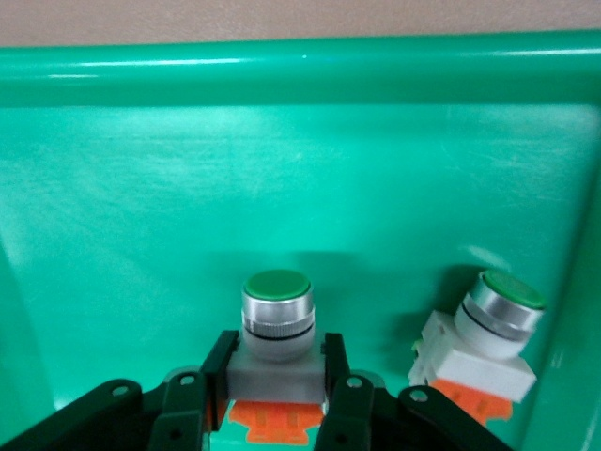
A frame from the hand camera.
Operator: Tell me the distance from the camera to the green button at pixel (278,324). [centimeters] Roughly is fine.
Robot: In camera coordinates, the green button at pixel (278,324) has a depth of 13 centimetres.
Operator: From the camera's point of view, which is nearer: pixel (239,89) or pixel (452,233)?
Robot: In the depth comparison of pixel (239,89) and pixel (452,233), the closer one is pixel (239,89).
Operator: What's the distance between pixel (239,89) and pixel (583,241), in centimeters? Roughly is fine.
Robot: Going straight from pixel (239,89) to pixel (583,241) covers 15 centimetres.
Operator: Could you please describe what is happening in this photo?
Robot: A black gripper has its two jaws around a push-button switch with a green top, a silver metal ring, a pale body and an orange base. A similar switch sits tilted to the right of it. Both are in a glossy green container, with a plain beige surface visible beyond its rim.
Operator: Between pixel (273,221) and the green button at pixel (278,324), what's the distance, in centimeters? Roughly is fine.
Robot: The distance separating pixel (273,221) and the green button at pixel (278,324) is roughly 5 centimetres.
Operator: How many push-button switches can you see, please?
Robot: Two switches
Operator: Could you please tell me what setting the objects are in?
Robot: They are inside a shiny green plastic container.
